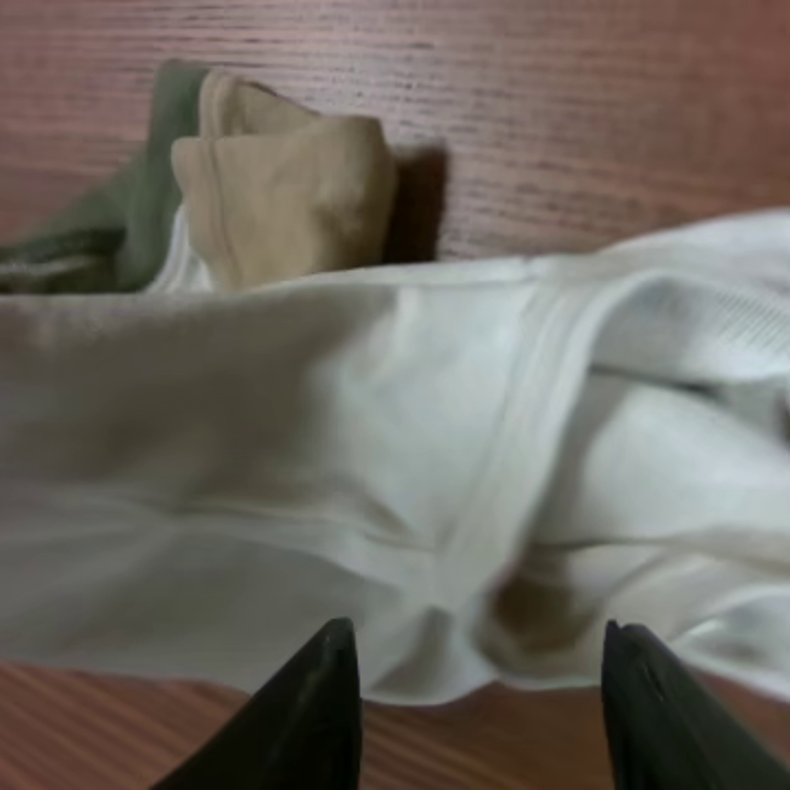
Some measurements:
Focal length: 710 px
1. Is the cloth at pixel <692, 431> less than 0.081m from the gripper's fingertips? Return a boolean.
true
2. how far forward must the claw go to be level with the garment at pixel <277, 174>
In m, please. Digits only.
0.091
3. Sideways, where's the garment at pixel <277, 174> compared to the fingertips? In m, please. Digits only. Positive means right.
-0.049
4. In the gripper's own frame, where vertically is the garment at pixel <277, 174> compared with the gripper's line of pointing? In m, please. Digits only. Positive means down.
-0.050
